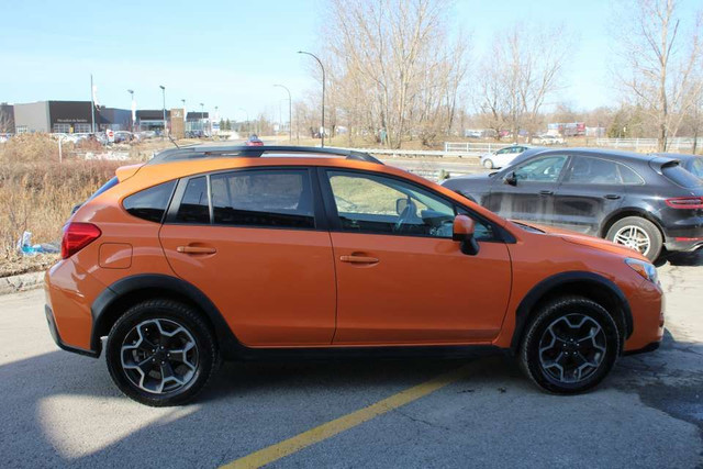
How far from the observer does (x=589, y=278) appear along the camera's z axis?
13.0ft

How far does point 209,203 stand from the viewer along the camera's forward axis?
3.84m

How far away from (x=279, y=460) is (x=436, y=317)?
1.41 metres

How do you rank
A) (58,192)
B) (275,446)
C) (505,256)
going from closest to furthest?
(275,446) < (505,256) < (58,192)

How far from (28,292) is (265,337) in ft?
15.4

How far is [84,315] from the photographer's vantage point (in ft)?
12.3

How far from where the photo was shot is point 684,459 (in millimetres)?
3189

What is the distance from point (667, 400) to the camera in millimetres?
3961

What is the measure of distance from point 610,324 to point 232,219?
2728 millimetres

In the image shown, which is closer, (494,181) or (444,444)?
(444,444)

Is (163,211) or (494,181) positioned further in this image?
(494,181)

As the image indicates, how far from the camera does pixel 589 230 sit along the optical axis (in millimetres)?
8195

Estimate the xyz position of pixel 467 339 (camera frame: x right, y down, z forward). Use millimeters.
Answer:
(813, 740, 3982)

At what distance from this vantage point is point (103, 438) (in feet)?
11.2

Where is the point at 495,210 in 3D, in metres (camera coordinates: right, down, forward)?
(2.31, -0.39, 9.07)

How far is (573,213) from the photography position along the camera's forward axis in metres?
8.29

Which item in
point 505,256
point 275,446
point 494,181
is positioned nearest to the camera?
point 275,446

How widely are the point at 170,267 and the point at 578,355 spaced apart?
2.87 metres

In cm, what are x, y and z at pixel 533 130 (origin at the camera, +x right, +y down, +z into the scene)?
(2091, -1200, 6531)

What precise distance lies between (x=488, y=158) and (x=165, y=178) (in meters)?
34.5

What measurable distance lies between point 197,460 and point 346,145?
58.0 metres

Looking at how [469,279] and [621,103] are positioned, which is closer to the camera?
[469,279]

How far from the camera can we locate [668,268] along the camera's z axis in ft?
26.8
